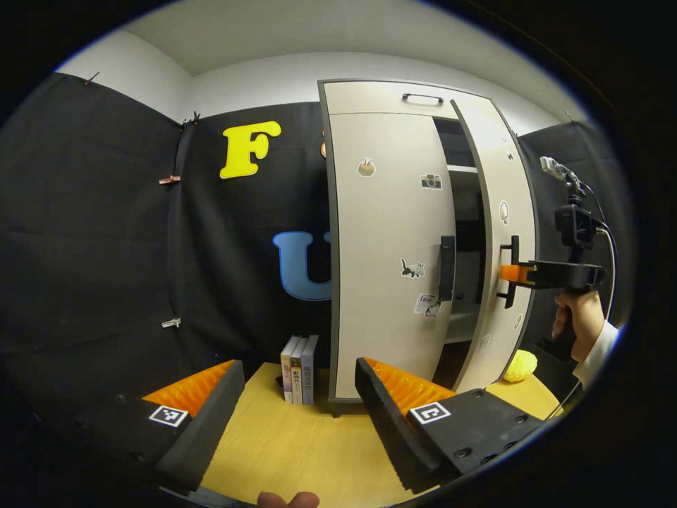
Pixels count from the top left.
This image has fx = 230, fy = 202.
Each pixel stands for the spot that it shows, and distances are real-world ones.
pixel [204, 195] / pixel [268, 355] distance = 864 mm
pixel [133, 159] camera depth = 488 mm
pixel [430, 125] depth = 428 mm
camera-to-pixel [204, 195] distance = 791 mm
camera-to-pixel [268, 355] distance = 931 mm
